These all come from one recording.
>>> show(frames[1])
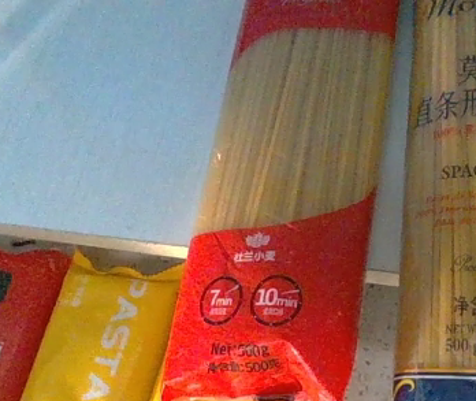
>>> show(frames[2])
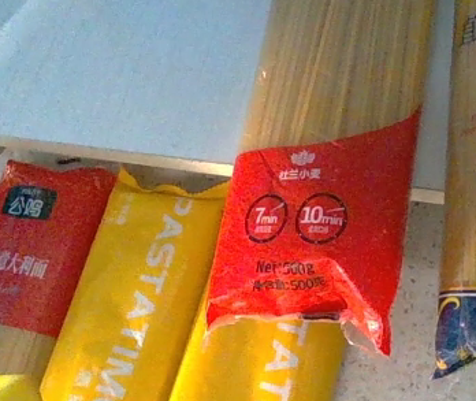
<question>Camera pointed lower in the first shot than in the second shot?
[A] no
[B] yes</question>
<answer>[A] no</answer>
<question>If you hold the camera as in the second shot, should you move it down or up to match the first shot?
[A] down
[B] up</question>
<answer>[B] up</answer>
